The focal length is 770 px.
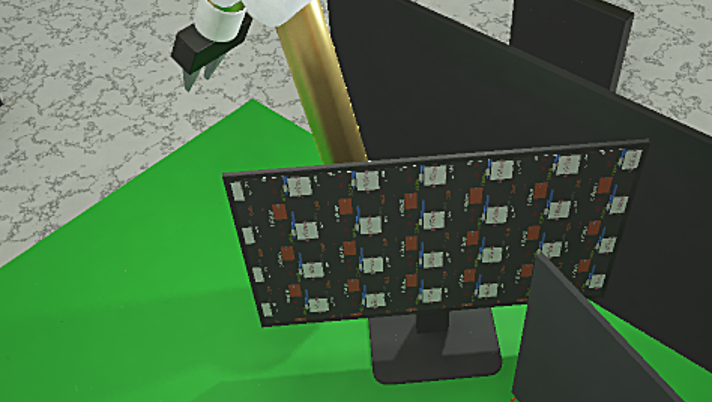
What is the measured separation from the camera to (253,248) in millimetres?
1133

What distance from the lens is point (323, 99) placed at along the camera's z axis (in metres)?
1.154

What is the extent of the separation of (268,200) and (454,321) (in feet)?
1.527

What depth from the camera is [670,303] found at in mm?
1644

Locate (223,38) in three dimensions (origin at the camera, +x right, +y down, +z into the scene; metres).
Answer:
(-0.217, -0.267, 1.281)

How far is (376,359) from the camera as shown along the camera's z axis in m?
1.312

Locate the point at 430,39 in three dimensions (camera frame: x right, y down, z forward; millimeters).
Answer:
(163, -354, 1694)

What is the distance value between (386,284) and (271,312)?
0.195m

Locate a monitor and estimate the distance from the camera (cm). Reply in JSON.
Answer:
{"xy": [431, 245], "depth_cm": 115.2}

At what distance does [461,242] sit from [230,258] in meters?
0.528

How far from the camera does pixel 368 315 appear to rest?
50.25 inches

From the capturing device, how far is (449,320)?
53.40 inches

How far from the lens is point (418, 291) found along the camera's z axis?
123.5 centimetres

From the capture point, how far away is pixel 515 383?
3.536ft
